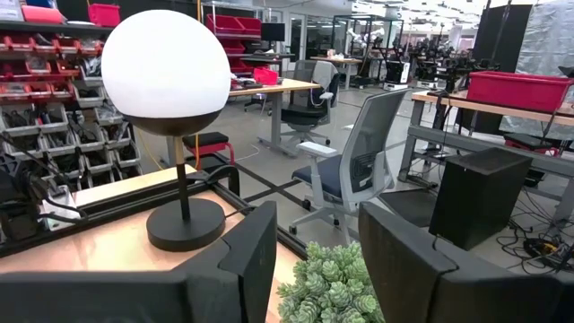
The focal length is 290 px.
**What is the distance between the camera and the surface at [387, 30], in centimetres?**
Approx. 514.0 centimetres.

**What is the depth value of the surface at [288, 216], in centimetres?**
Approx. 206.7 centimetres.

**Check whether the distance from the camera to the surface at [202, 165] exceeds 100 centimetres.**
Yes.

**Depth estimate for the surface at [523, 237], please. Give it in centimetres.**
Approx. 200.7 centimetres.

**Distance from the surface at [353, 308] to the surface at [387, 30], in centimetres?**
Approx. 574.6 centimetres.

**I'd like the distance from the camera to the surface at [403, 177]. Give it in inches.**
Approx. 107.2 inches.

